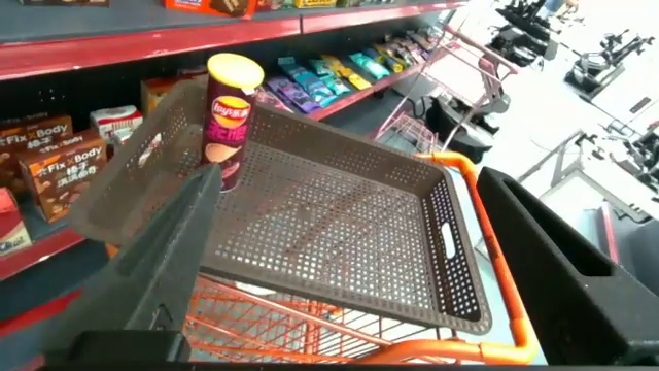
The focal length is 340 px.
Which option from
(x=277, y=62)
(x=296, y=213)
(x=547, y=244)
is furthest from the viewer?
(x=277, y=62)

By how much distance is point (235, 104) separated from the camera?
0.414m

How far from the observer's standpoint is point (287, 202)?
1.866 feet

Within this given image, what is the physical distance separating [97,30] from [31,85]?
267 millimetres

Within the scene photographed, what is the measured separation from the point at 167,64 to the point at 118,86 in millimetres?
118

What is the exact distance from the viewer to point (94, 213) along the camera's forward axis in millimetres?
370

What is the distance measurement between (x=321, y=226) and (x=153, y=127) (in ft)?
0.954

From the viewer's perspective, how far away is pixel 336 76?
4.221 ft

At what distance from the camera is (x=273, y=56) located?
1.147 metres

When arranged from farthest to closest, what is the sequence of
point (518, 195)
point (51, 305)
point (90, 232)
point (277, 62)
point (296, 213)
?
1. point (277, 62)
2. point (51, 305)
3. point (296, 213)
4. point (90, 232)
5. point (518, 195)

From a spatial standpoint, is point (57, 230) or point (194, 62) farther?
point (194, 62)

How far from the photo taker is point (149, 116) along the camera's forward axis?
0.479 m

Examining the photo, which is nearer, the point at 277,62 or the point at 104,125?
the point at 104,125

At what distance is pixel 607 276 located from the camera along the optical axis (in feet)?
0.255

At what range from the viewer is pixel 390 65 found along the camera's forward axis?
1.546 metres

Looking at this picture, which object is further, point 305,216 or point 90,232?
point 305,216

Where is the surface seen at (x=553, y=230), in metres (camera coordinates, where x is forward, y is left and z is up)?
(0.091, -0.062, -0.014)

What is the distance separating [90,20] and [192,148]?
0.222 metres

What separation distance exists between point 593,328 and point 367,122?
5.782 ft

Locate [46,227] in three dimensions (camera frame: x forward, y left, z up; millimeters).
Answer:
(628, 514, -88)

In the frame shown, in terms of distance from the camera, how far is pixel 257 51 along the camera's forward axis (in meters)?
1.072

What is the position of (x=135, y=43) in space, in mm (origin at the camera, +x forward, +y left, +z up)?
(512, 285, 205)

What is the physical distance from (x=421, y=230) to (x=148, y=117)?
0.502 m
